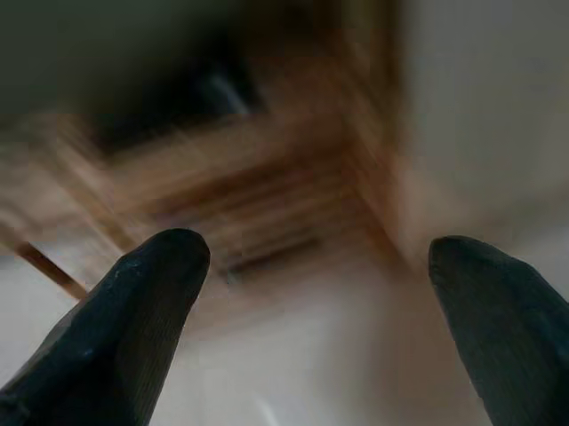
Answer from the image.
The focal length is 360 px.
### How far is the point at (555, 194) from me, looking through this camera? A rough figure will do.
Roughly 764 millimeters

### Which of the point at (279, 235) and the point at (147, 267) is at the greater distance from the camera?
The point at (279, 235)

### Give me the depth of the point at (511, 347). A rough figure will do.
Roughly 68 millimeters

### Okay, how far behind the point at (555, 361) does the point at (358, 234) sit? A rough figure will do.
Roughly 773 millimeters

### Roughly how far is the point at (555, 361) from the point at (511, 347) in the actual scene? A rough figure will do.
Roughly 8 millimeters

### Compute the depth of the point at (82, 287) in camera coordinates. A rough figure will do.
Roughly 586 millimeters

